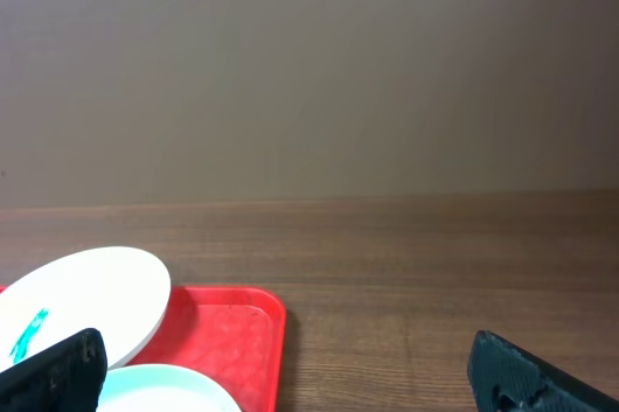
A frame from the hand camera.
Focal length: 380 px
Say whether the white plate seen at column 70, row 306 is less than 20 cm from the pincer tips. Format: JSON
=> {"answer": false}
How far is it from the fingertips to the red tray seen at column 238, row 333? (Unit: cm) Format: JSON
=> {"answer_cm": 27.7}
